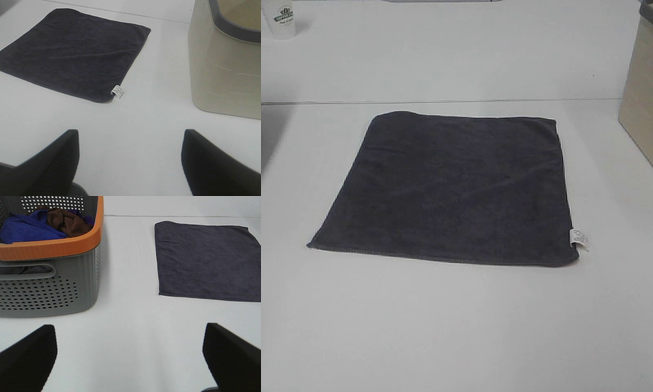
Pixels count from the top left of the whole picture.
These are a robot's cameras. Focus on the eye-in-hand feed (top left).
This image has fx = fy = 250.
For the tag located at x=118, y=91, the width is 2 cm.
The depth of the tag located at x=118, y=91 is 48 cm.
